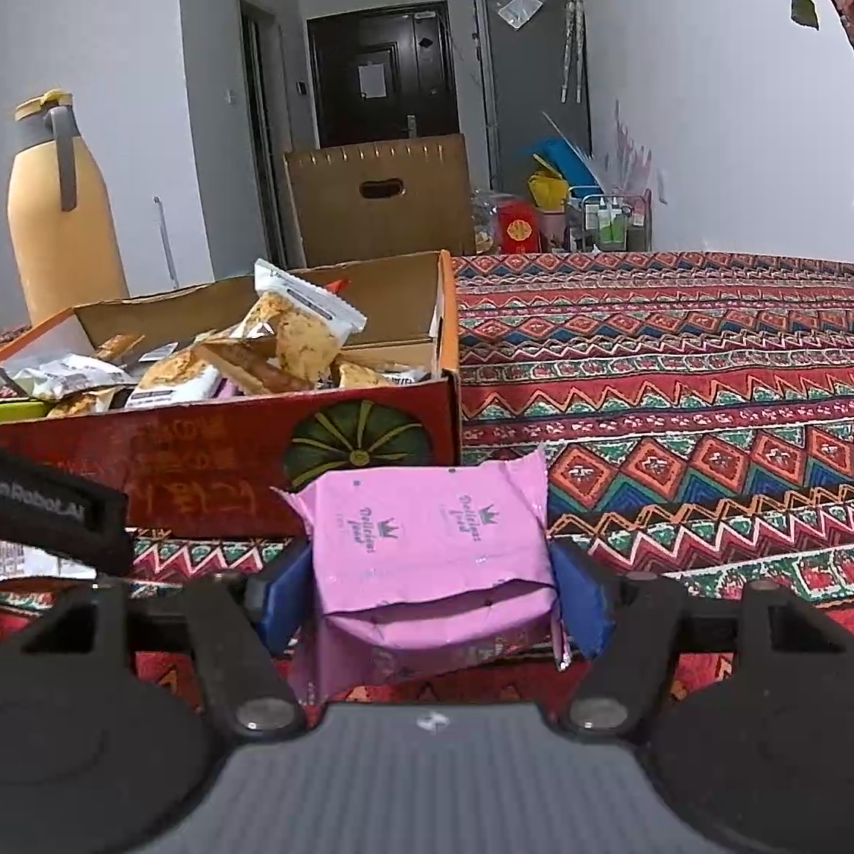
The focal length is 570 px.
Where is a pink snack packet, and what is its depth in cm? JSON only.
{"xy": [434, 577], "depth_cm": 12.4}
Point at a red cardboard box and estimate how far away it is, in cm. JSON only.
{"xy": [198, 471], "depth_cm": 21.6}
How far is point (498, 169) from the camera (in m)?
2.825
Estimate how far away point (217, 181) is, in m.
2.711
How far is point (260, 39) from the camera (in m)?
3.211
